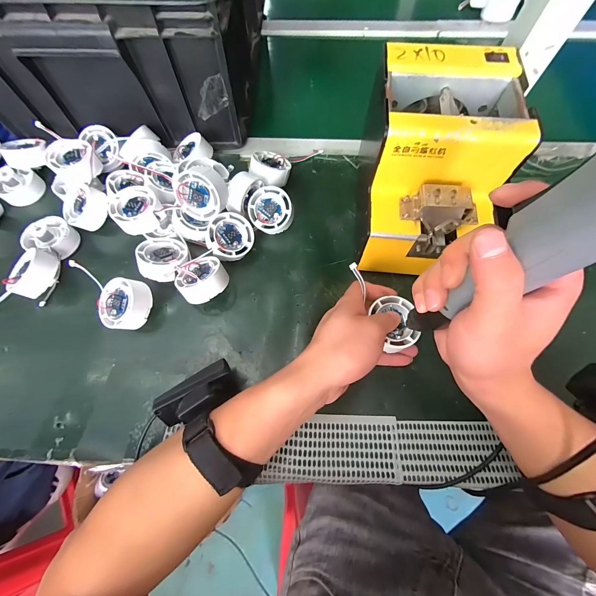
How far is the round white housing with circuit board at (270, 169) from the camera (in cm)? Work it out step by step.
Opposite edges: (248, 169), (291, 169)
Physical size: about 5.8 cm
Size in the image = 291 - 248 = 43 px
Focal length: about 280 px
Distance from the camera = focal length * physical size / size in the image = 280 * 5.8 / 43 = 37.8 cm
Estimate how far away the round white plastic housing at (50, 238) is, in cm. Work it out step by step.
Opposite edges: (20, 238), (80, 238)
Physical size: about 7.7 cm
Size in the image = 80 - 20 = 60 px
Distance from the camera = focal length * physical size / size in the image = 280 * 7.7 / 60 = 35.9 cm
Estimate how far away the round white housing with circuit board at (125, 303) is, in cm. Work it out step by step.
Opposite edges: (97, 303), (153, 303)
Physical size: about 6.1 cm
Size in the image = 153 - 97 = 56 px
Distance from the camera = focal length * physical size / size in the image = 280 * 6.1 / 56 = 30.5 cm
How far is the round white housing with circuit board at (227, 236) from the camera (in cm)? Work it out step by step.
Opposite edges: (230, 212), (230, 261)
Physical size: about 6.0 cm
Size in the image = 261 - 212 = 49 px
Distance from the camera = focal length * physical size / size in the image = 280 * 6.0 / 49 = 34.3 cm
